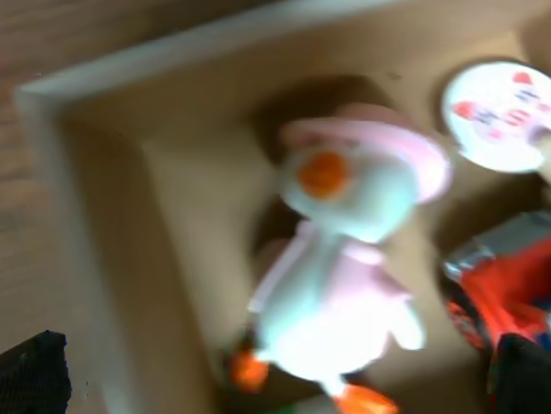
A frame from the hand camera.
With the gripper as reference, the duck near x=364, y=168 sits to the right.
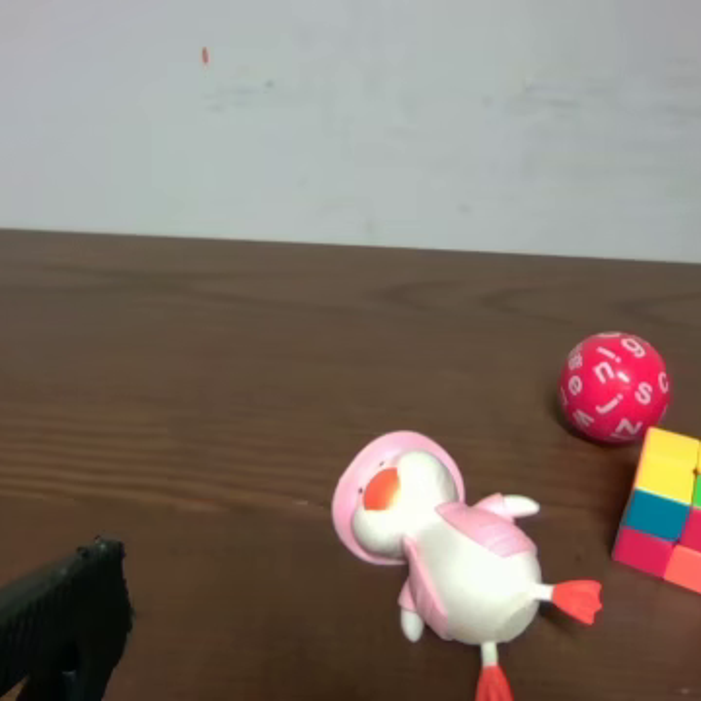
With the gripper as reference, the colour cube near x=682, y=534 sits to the right.
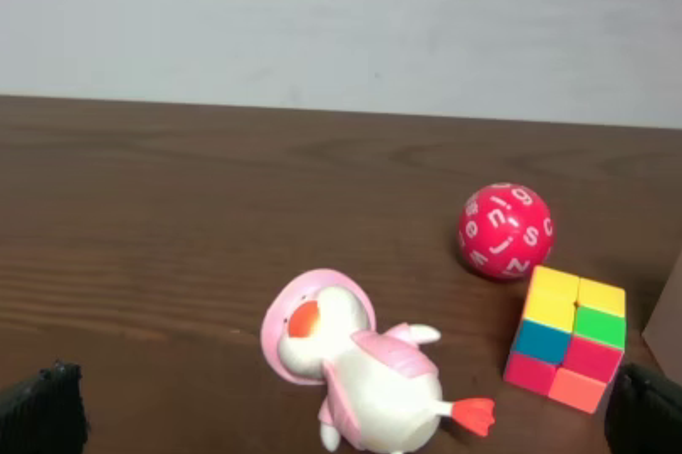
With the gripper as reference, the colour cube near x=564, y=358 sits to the right.
